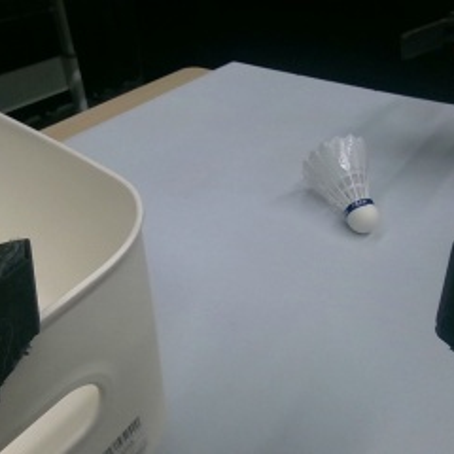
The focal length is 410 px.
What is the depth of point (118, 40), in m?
1.99
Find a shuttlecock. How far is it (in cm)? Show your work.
Pixel: (347, 180)
Endpoints: (330, 140), (346, 223)
Size in pixels = sqrt((346 - 330)^2 + (223 - 140)^2) = 85 px
Physical size ≈ 7.3 cm
Distance from the camera = focal length * physical size / size in pixels = 410 * 7.3 / 85 = 35.2 cm
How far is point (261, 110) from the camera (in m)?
0.55
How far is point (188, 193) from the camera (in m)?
0.41
